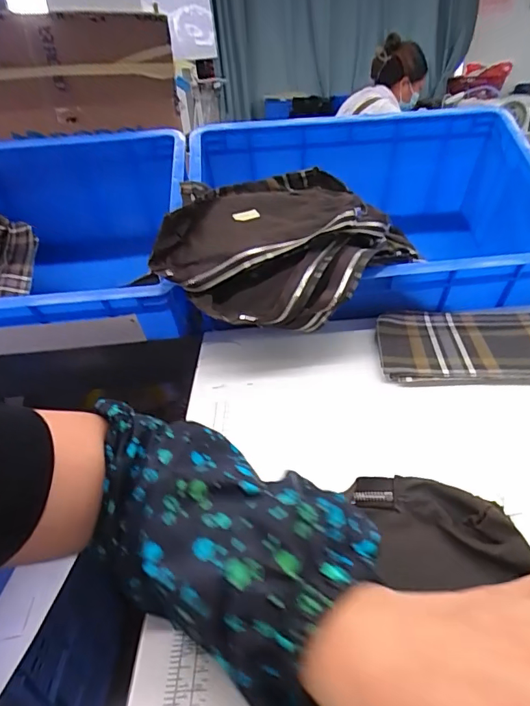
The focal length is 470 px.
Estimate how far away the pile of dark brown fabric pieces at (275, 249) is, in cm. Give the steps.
Endpoints: (149, 256), (419, 256)
Actual size ≈ 35.1 cm
Size in the image = 419 − 149 = 270 px
Depth = focal length × actual size / size in the image = 470 × 35.1 / 270 = 61.1 cm
